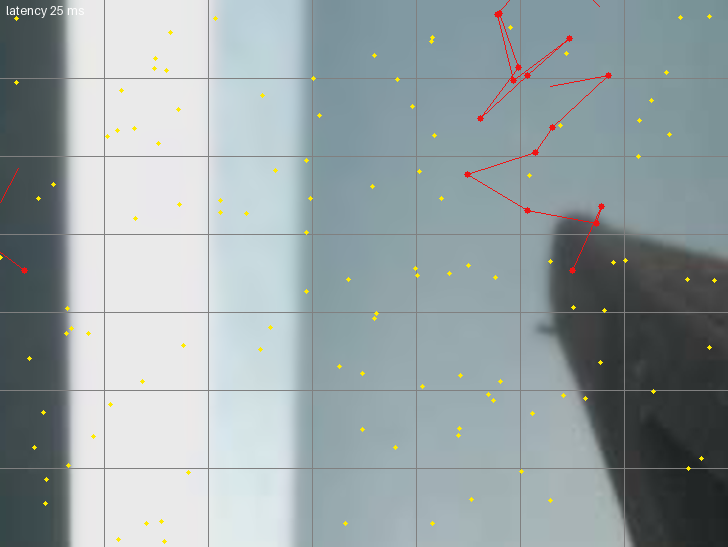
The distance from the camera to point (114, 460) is 23.3 centimetres.
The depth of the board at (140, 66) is 22.2 centimetres.
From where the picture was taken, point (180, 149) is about 22.4 centimetres away.
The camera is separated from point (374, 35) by 23.1 centimetres.
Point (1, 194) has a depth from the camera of 22.9 centimetres.
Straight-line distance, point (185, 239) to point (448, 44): 4.2 centimetres.
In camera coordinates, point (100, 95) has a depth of 22.2 centimetres.
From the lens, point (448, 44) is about 23.2 centimetres away.
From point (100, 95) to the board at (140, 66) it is 0.6 centimetres.
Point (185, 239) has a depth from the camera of 22.7 centimetres.
